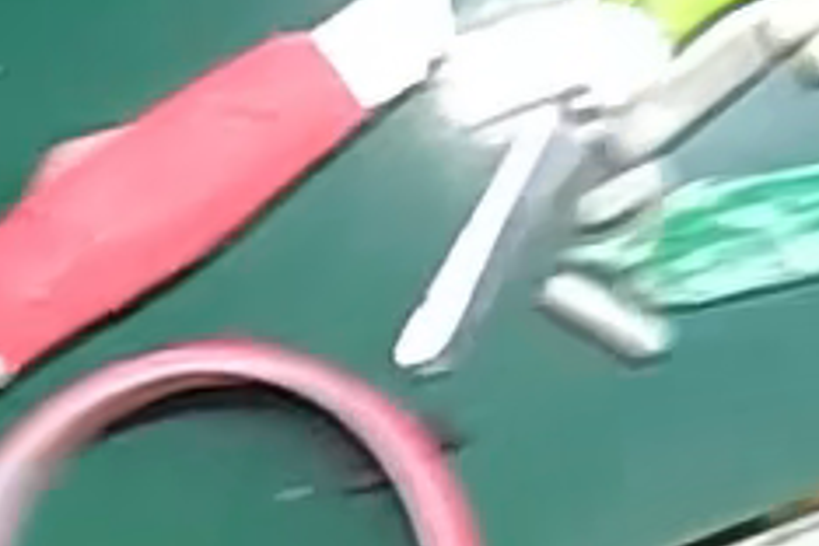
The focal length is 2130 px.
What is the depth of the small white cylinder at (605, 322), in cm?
35.7
